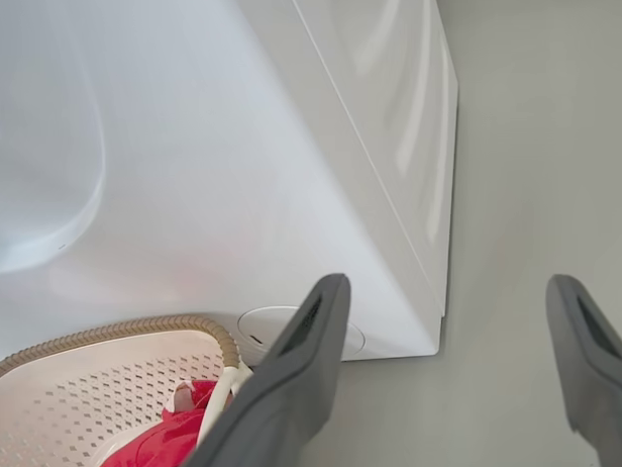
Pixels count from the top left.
far object the spot at pixel (551, 131) vs the spot at pixel (422, 217): the spot at pixel (551, 131)
greater camera distance (the spot at pixel (225, 273), the spot at pixel (45, 412)): the spot at pixel (45, 412)
measured depth of the spot at pixel (491, 264): 18.6 inches
depth order the spot at pixel (107, 113) vs the spot at pixel (480, 239) - farther: the spot at pixel (480, 239)
dist the spot at pixel (422, 217) to the spot at pixel (491, 264): 4.4 inches
